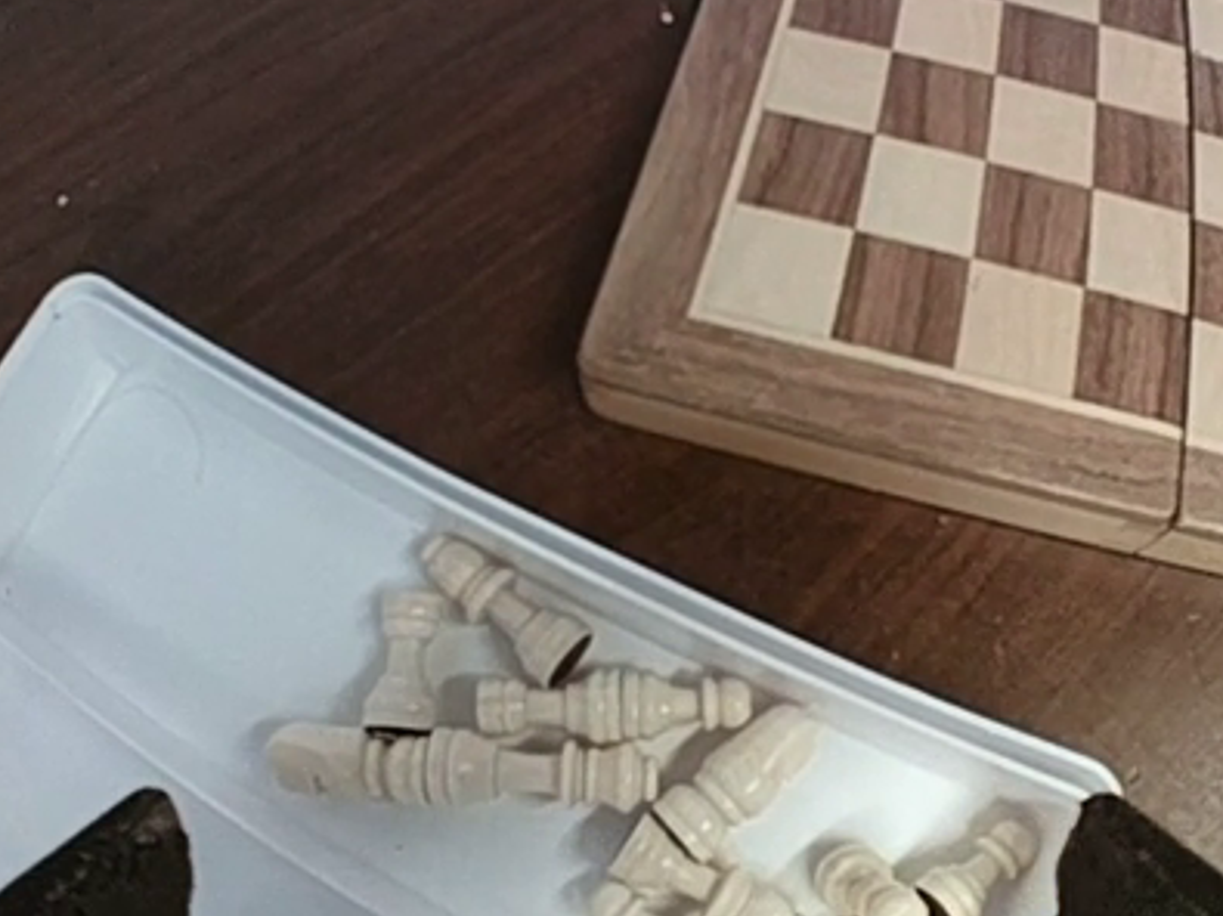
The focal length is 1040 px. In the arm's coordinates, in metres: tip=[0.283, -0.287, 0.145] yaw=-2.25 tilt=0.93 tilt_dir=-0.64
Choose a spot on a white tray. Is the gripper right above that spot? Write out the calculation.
White tray: pixel (156, 577)
Where the gripper would land: (655, 861)
Gap right in the image ~ -0.125 m
Gap up in the image ~ 0.061 m
Image right, in the arm's axes = (cos(yaw), sin(yaw)) = (cos(-2.25), sin(-2.25)) = (-0.628, -0.778)
Image up, in the arm's axes = (-sin(yaw), cos(yaw)) = (0.778, -0.628)
Move = gap right * image right + gap up * image up = -0.125 * (-0.628, -0.778) + 0.061 * (0.778, -0.628) = (0.126, 0.059) m
New position = tip + move = (0.283, -0.287) + (0.126, 0.059) = (0.409, -0.228) m
Distance to move = sqrt(0.126**2 + 0.059**2) = 0.139 m
Lined up (within 0.02 m)? 0.139 >= 0.02, so no
